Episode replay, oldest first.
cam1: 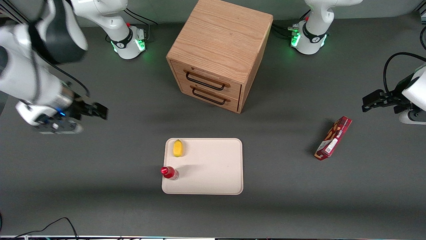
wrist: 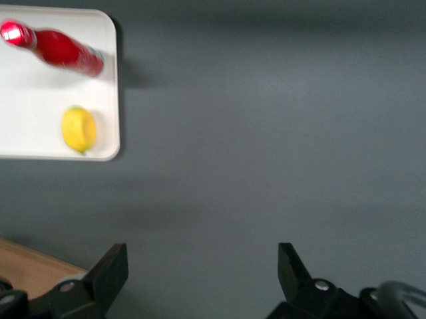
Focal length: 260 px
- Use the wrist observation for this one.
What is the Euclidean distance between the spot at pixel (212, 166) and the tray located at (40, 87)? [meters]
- Just about 0.352 m.
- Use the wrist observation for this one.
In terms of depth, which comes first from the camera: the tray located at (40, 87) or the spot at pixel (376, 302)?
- Closer: the spot at pixel (376, 302)
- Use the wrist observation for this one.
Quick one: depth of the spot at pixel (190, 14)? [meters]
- 0.458 m, roughly.
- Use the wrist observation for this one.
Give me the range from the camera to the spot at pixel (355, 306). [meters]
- I'd estimate 0.090 m.
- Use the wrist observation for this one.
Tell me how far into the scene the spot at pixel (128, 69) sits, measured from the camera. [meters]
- Its depth is about 0.471 m.
